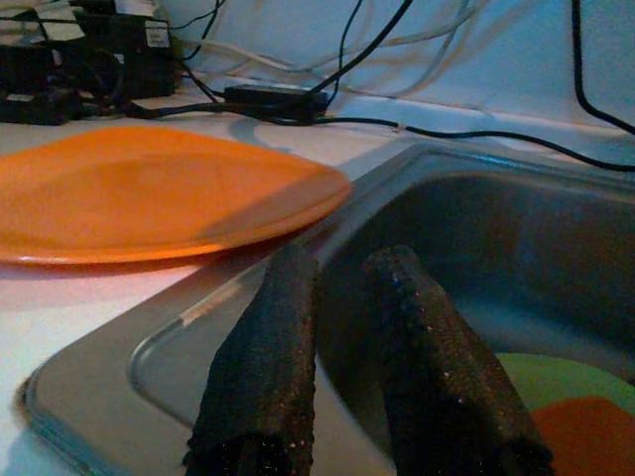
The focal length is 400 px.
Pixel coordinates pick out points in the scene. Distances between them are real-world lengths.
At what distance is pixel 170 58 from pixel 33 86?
218 mm

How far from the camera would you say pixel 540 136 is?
1.451 feet

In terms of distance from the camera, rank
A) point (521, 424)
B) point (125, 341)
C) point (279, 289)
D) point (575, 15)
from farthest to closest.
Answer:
point (575, 15) > point (125, 341) > point (279, 289) > point (521, 424)

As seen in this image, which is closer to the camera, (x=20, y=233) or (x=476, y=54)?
(x=20, y=233)

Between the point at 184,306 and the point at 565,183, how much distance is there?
36.5 centimetres

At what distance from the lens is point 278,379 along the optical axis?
0.061 metres

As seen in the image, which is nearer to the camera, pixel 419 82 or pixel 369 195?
pixel 369 195

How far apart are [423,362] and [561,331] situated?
413 millimetres

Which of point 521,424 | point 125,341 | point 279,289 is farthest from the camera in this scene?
point 125,341

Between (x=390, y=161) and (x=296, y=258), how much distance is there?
31.4cm

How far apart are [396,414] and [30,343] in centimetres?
14.7

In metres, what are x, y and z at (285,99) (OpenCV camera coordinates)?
(-0.043, -0.178, 0.523)

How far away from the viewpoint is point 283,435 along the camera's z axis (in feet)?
0.182

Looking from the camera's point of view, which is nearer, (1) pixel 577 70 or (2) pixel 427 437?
(2) pixel 427 437

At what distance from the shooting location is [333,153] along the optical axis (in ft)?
1.344

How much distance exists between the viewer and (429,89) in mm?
490

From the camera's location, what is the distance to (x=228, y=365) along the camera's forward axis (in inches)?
2.58

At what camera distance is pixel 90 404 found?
11.6 cm

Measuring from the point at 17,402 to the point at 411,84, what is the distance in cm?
49.2

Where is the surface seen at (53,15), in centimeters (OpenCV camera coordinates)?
(-37.0, -30.7, 55.2)

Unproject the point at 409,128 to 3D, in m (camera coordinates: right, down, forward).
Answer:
(0.116, -0.134, 0.500)

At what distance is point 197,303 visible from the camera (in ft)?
0.561

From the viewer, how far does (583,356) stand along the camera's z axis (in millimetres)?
386
